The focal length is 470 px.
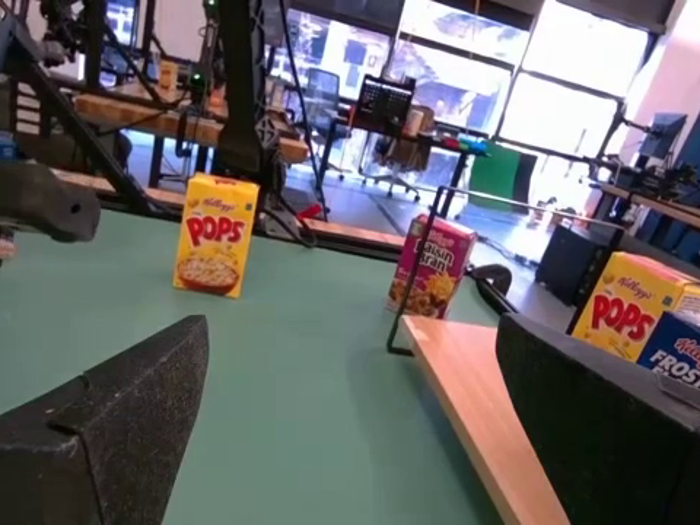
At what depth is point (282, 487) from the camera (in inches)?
13.28

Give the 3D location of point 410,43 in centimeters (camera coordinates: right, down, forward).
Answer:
(49.2, -181.0, 392.5)

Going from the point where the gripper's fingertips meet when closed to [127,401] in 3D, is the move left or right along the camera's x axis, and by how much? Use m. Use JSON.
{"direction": "left", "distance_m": 0.036}

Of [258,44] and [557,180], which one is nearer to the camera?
[258,44]

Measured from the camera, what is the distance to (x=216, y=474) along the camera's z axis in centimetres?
33.2

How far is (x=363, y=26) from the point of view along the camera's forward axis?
369.4 centimetres

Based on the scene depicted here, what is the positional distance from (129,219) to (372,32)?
348.3 centimetres

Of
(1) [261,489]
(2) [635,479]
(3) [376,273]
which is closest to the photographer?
(2) [635,479]

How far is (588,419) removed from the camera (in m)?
0.08

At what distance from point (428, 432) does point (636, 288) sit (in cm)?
21.3

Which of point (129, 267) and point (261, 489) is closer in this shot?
point (261, 489)

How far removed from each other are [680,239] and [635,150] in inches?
29.54

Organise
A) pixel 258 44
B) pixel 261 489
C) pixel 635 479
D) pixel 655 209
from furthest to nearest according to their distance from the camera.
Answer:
pixel 655 209, pixel 258 44, pixel 261 489, pixel 635 479

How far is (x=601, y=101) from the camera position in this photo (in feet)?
13.67

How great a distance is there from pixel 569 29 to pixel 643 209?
1.61m

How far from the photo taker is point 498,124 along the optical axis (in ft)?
13.74

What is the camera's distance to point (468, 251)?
1.929ft

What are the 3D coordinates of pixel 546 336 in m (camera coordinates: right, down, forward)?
(0.037, 0.014, 0.093)

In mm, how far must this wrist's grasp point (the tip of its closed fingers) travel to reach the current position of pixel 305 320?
480

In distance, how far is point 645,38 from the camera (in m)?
4.04

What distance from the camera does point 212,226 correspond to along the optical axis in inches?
21.48

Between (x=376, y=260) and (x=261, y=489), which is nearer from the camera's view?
(x=261, y=489)

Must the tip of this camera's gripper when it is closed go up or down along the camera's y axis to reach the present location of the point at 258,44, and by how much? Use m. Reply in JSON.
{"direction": "up", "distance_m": 0.260}

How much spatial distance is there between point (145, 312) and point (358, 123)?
327.6 cm

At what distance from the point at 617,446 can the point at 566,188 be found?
461.7 cm

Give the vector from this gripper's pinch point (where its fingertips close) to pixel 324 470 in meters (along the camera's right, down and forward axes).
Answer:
(-0.024, 0.141, 0.253)

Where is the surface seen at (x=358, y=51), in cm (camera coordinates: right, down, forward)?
(5.8, -166.5, 373.8)
